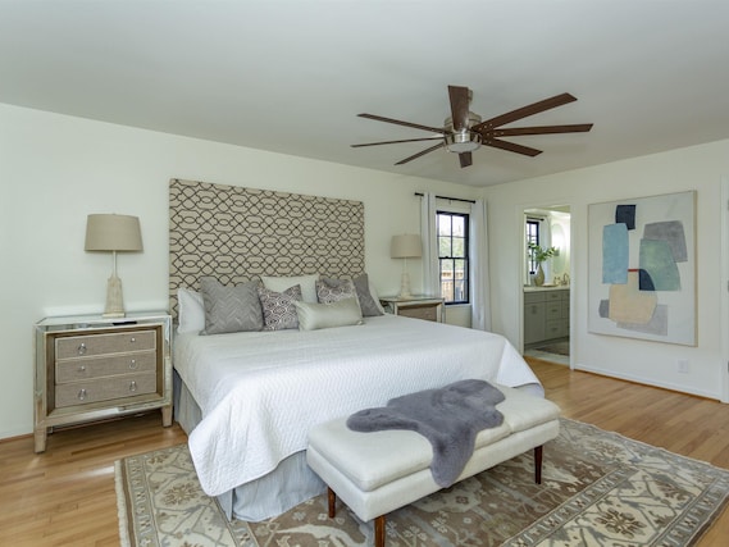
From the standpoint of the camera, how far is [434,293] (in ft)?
16.4

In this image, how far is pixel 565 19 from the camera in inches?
69.9

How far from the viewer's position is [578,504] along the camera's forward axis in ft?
6.43

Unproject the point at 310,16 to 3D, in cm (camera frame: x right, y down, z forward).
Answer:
(-25, -121, 180)

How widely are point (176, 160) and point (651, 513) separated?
4.17 m

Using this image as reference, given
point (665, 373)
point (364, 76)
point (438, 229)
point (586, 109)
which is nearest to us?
point (364, 76)

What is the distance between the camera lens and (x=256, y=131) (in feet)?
11.0

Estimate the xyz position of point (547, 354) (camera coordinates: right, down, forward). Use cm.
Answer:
(267, 117, 546)

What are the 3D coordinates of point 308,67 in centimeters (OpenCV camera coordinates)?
(-33, -122, 227)

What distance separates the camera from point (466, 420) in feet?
6.10

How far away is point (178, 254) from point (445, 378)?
8.26 feet

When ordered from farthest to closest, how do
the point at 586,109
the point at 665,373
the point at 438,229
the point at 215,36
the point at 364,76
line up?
1. the point at 438,229
2. the point at 665,373
3. the point at 586,109
4. the point at 364,76
5. the point at 215,36

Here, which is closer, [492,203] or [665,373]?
[665,373]

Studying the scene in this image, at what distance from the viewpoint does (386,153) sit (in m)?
3.96

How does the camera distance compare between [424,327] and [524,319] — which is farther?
[524,319]

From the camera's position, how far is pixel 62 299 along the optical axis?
3.06 m

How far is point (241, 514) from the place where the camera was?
1911mm

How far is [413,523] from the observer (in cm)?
185

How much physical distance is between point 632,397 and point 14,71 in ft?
17.9

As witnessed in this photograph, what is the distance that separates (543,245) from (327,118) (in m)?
5.36

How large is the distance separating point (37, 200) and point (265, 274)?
5.92 feet

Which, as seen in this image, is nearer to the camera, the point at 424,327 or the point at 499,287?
the point at 424,327

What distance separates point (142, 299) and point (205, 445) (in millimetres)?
2073
